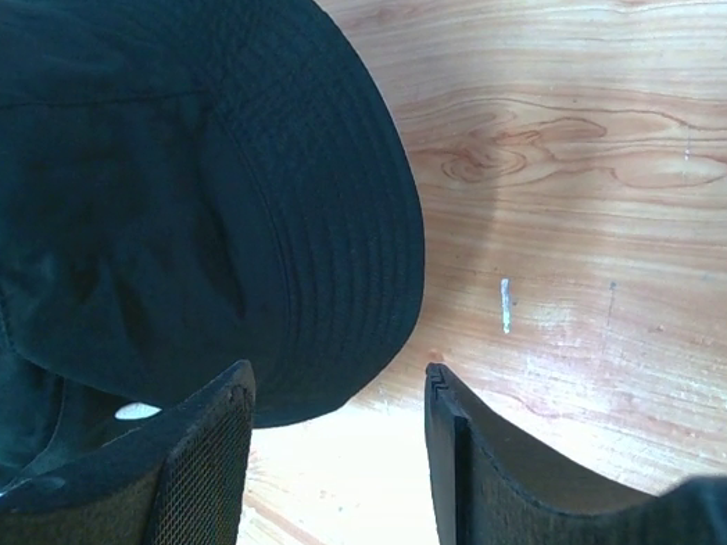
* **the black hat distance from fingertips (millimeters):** 89
